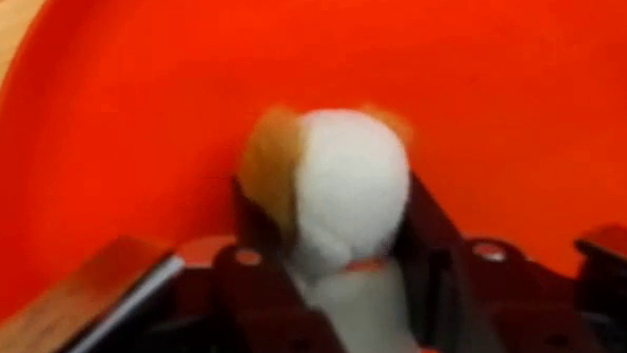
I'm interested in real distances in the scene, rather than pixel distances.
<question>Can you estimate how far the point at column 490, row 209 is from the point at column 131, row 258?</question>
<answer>approx. 9.8 cm</answer>
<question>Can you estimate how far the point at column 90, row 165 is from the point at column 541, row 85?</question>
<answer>approx. 10.7 cm</answer>
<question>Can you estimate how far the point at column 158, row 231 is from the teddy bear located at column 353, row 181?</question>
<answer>approx. 6.1 cm</answer>
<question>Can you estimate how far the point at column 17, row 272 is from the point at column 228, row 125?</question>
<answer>approx. 6.1 cm</answer>
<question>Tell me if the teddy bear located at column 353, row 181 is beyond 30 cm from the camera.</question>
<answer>no</answer>
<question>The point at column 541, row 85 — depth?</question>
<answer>approx. 18.6 cm</answer>
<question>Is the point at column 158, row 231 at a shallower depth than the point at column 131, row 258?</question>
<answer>no</answer>
